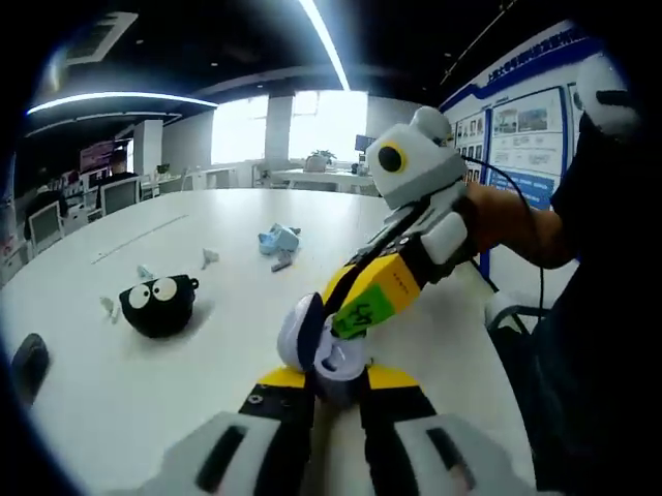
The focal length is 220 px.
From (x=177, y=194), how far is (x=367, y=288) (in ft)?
3.396

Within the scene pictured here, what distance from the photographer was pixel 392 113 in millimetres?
3724

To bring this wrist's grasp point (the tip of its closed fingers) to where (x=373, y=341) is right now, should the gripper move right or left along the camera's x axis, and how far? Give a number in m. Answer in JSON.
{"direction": "right", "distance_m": 0.030}

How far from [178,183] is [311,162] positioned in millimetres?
2722

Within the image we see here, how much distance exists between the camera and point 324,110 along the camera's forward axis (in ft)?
12.689

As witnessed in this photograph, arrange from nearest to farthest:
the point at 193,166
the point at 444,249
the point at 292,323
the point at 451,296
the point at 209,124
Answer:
the point at 292,323
the point at 444,249
the point at 451,296
the point at 209,124
the point at 193,166

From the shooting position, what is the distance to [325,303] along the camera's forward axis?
5.13 inches

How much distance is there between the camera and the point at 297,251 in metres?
0.289

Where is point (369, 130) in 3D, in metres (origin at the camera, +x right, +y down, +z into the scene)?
(0.697, -2.752, 3.952)

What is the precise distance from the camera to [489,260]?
1.790m

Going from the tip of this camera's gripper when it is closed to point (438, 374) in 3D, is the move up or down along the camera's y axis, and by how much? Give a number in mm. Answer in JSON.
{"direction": "down", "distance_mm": 27}

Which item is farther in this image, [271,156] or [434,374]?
[271,156]

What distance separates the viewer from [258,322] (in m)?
0.161

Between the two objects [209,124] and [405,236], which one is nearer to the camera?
[405,236]

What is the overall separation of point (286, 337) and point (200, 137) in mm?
6333

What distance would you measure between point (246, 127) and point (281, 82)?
140.4 centimetres

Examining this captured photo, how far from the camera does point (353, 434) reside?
0.288 ft

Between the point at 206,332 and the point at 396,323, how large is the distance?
6.12 inches

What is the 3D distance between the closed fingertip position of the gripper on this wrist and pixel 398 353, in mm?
54

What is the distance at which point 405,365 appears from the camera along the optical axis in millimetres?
133

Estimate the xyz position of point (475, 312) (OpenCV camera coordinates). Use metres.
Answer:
(0.144, 0.053, 0.189)

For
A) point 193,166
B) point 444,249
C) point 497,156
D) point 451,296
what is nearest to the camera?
point 444,249

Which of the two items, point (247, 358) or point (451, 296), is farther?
point (451, 296)

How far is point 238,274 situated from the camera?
225mm

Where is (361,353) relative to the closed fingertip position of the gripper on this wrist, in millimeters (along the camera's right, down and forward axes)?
(15, -6, -27)

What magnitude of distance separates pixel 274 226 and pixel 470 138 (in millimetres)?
3101

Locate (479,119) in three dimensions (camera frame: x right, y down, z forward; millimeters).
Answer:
(1769, -1765, 1829)
